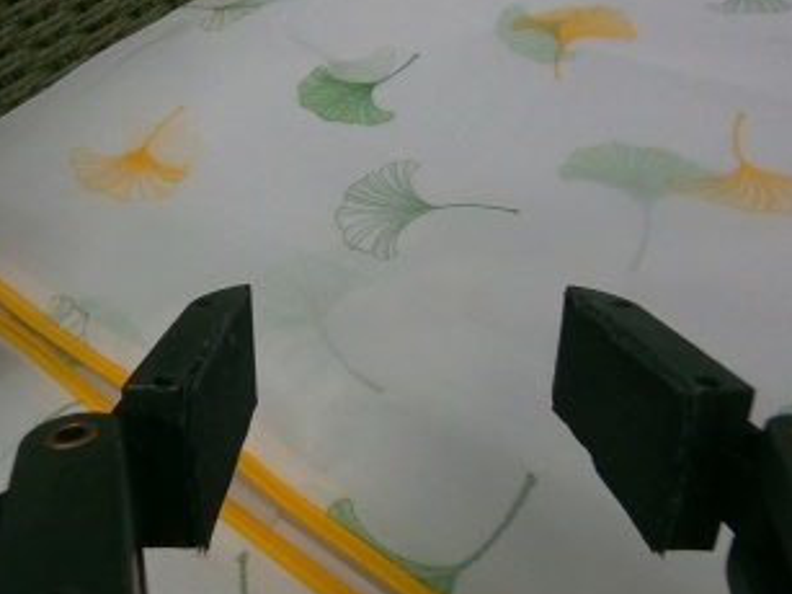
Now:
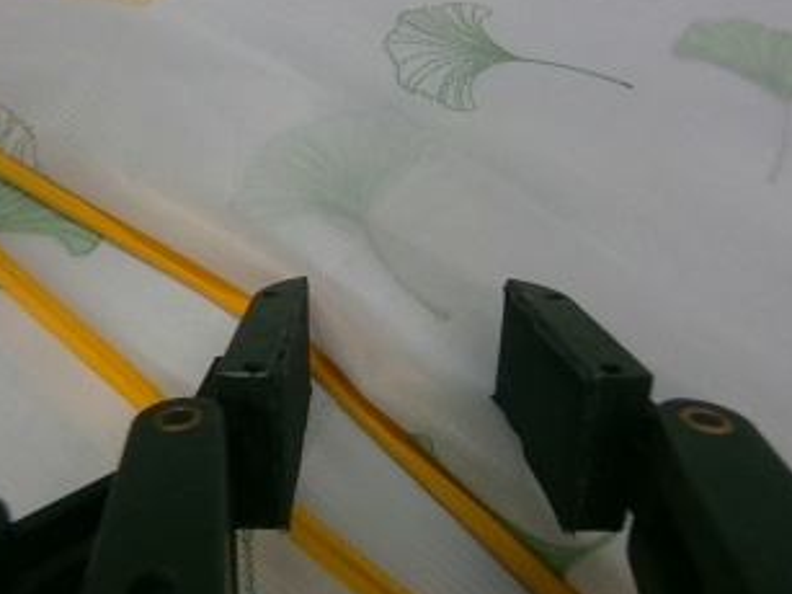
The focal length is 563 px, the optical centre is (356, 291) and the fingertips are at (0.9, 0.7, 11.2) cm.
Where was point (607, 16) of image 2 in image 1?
[506, 159]
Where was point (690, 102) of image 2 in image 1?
[571, 214]
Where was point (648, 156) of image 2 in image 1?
[537, 263]
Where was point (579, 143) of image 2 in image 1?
[480, 264]
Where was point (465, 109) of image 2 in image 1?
[393, 256]
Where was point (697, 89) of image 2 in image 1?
[578, 203]
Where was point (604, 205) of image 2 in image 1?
[502, 308]
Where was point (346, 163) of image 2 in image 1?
[305, 299]
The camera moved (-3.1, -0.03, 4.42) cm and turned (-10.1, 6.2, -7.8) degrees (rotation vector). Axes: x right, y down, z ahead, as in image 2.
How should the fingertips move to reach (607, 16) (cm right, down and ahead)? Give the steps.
In image 1: (506, 159)
Lens distortion: small
Without the rotation = (506, 159) rotated by (10.1, -6.2, 7.8) degrees = (473, 72)
Disparity in x = 473 - 607 = -134 px
Pixels from centre = 473 - 356 = 117 px
Depth = (focal length * move right - pixels from centre * move ahead) / disparity = (563 * (-3.1) - 117 * 4.42) / (-134) = (-1745.3 - 517.14) / (-134) = -2262.44 / (-134) = 16.9 cm
Right of the camera = (x - centre x) * depth / focal length = (607 - 356) * 16.9 / 563 = 7.5 cm
Down from the camera = (y - centre y) * depth / focal length = (16 - 291) * 16.9 / 563 = -8.3 cm
Offset = (right, down, depth) - fingertips = (7.5, -8.3, 16.9) - (0.9, 0.7, 11.2) = (6.6, -9.0, 5.7) cm
Would closing now pinch that exact spot? no
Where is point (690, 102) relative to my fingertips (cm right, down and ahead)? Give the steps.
In image 1: (571, 214)
Lens distortion: small
Without the rotation = (571, 214) rotated by (10.1, -6.2, 7.8) degrees = (525, 141)
Disparity in x = 525 - 690 = -165 px
Pixels from centre = 525 - 356 = 169 px
Depth = (focal length * move right - pixels from centre * move ahead) / disparity = (563 * (-3.1) - 169 * 4.42) / (-165) = (-1745.3 - 746.98) / (-165) = -2492.28 / (-165) = 15.1 cm
Right of the camera = (x - centre x) * depth / focal length = (690 - 356) * 15.1 / 563 = 9.0 cm
Down from the camera = (y - centre y) * depth / focal length = (102 - 291) * 15.1 / 563 = -5.1 cm
Offset = (right, down, depth) - fingertips = (9.0, -5.1, 15.1) - (0.9, 0.7, 11.2) = (8.1, -5.8, 3.9) cm
Would closing now pinch that exact spot? no
